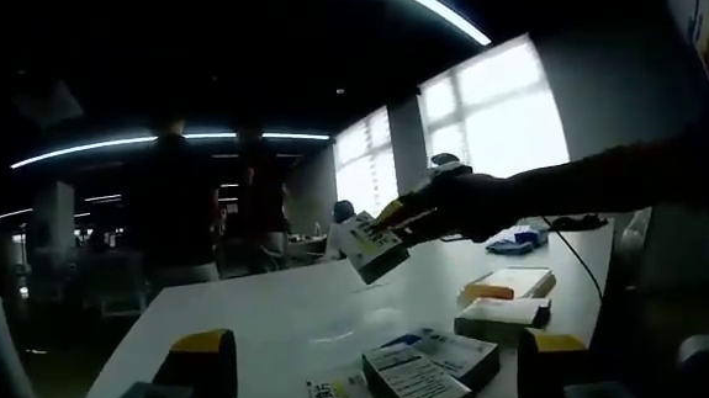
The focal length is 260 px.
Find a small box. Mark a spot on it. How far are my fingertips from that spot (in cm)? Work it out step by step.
Where the fingertips would meet: at (378, 311), depth ≈ 12.4 cm
Small box: at (374, 251), depth ≈ 30.2 cm
Forward = object depth - fingertip depth = 30.2 - 12.4 = 17.8 cm
Right of the fingertips ≈ -0.9 cm
Down from the fingertips ≈ -0.3 cm
Distance = sqrt(forward^2 + right^2 + down^2) = sqrt(17.8^2 + (-0.9)^2 + (-0.3)^2) = 17.8 cm
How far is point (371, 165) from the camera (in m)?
4.482
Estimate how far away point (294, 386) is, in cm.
25.8
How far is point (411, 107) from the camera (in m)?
3.586
